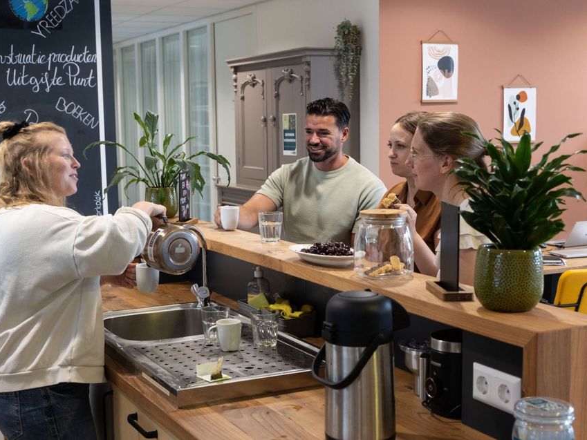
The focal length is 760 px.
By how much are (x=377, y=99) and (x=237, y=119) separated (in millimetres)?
1935

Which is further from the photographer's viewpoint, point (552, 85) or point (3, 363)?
point (552, 85)

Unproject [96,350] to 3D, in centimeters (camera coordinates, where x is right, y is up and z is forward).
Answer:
(-58, -39, 225)

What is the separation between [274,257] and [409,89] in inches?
159

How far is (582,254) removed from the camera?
15.9 ft

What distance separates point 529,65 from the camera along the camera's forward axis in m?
6.66

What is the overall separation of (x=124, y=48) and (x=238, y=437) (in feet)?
33.5

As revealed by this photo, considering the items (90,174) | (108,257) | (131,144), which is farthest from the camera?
(131,144)

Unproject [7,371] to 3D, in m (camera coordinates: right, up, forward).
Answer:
(-0.82, -0.43, 2.16)

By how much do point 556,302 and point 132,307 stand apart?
2388mm

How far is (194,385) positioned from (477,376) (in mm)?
706

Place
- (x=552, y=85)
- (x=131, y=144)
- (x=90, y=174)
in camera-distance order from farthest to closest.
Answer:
1. (x=131, y=144)
2. (x=552, y=85)
3. (x=90, y=174)

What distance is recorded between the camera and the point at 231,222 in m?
3.09

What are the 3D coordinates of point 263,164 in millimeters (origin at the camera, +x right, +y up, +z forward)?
(-285, 519, 7151)

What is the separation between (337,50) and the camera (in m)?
6.24

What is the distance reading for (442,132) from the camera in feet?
7.56

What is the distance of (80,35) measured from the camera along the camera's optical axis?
4.47 metres

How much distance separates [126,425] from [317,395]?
24.2 inches

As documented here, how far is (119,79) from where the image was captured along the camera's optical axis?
446 inches

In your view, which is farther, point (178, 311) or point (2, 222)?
point (178, 311)

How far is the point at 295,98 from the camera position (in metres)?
6.47

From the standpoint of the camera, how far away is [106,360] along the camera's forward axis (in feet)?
7.82
